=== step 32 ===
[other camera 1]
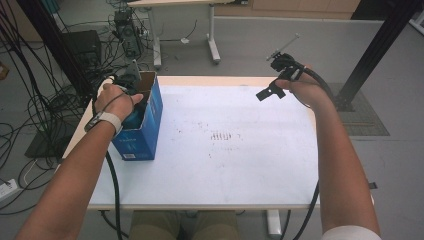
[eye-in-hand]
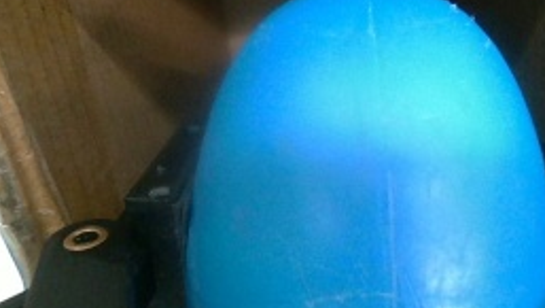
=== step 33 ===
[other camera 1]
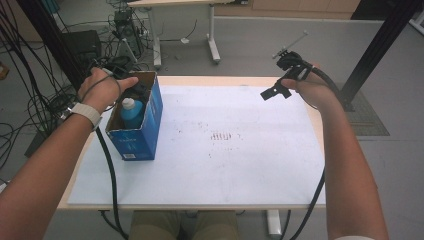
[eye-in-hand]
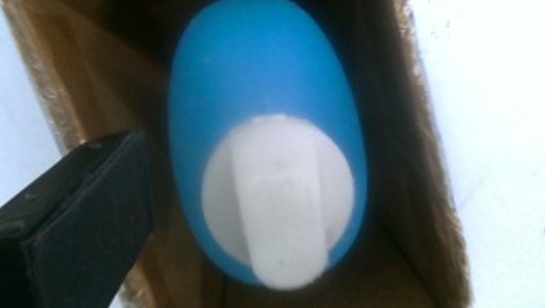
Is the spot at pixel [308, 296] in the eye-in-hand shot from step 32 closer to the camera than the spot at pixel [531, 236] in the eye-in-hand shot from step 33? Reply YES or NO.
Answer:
YES
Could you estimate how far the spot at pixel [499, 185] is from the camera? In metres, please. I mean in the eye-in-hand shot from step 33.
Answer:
0.309
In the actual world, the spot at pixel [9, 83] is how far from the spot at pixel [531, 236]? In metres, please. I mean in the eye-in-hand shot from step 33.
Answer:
0.360
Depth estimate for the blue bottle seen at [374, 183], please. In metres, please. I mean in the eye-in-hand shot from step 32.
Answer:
0.066
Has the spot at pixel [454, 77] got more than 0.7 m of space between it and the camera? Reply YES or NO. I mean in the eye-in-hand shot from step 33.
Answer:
NO
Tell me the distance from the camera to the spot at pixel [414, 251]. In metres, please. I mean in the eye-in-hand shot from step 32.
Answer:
0.064
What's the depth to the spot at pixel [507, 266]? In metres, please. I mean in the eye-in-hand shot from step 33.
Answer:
0.318
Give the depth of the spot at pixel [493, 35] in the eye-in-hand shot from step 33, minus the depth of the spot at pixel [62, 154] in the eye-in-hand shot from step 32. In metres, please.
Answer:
0.206
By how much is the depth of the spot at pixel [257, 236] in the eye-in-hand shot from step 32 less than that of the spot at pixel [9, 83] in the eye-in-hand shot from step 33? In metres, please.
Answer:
0.222
